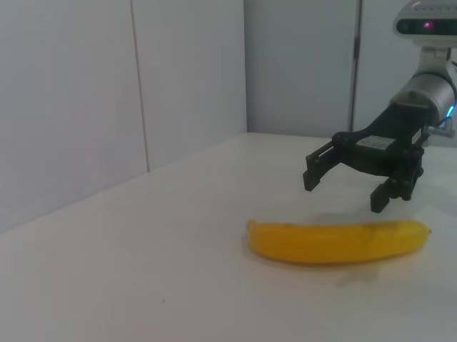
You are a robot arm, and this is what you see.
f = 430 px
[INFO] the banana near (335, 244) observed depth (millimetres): 412
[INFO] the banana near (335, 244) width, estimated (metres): 0.037
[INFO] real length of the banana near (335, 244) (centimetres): 17.7
